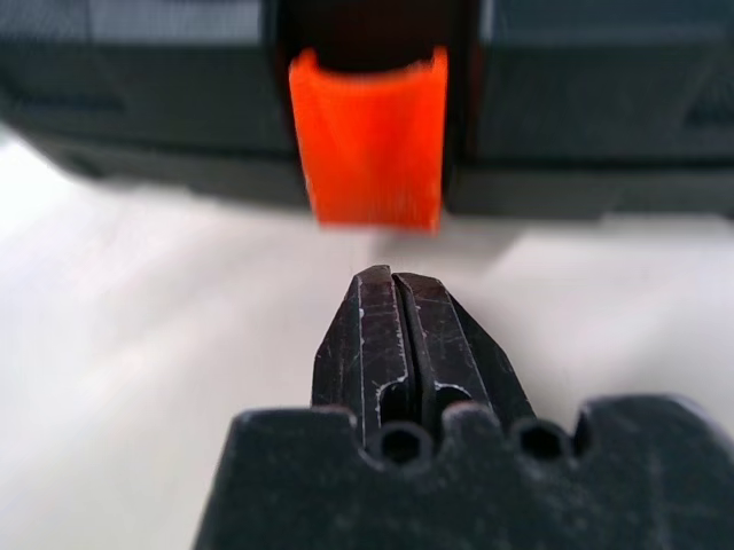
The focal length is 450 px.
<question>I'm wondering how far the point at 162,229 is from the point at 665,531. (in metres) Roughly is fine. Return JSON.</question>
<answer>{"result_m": 0.13}</answer>
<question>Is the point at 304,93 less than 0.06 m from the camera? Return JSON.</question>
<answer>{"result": false}</answer>
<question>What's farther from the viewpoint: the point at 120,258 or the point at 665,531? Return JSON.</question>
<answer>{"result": "point at 120,258"}</answer>
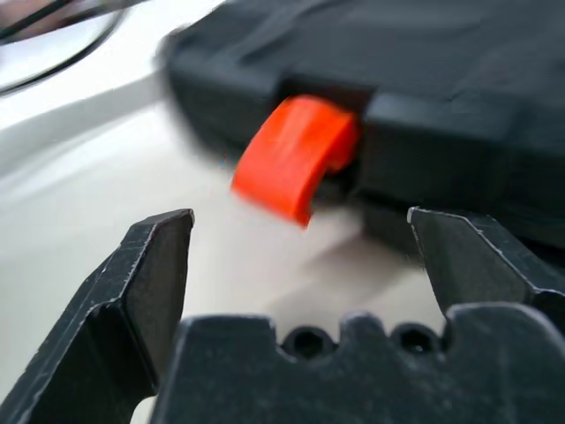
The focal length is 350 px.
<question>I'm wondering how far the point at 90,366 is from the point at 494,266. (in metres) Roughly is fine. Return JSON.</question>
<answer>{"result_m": 0.07}</answer>
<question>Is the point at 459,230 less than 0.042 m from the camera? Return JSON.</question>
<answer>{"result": false}</answer>
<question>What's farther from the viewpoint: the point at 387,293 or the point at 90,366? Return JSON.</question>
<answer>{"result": "point at 387,293"}</answer>
